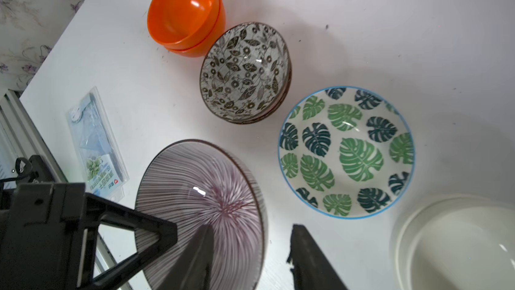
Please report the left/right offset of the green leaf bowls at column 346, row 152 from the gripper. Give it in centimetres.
Just about 11.4 cm to the right.
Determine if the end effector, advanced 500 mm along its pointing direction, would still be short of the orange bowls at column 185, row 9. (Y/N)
N
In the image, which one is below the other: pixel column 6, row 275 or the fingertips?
Pixel column 6, row 275 appears below the fingertips in the image.
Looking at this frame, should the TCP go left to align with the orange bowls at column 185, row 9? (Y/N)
Y
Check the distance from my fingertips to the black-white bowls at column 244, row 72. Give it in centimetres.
Something like 22.8 cm.
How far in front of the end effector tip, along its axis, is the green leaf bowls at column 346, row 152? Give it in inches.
5.4 in or so.
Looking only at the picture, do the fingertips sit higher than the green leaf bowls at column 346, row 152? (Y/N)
N.
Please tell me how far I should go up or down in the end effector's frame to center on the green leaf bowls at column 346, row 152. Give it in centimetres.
Go 5.3 cm down.
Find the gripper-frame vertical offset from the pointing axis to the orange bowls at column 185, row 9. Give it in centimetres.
Go 8.6 cm up.
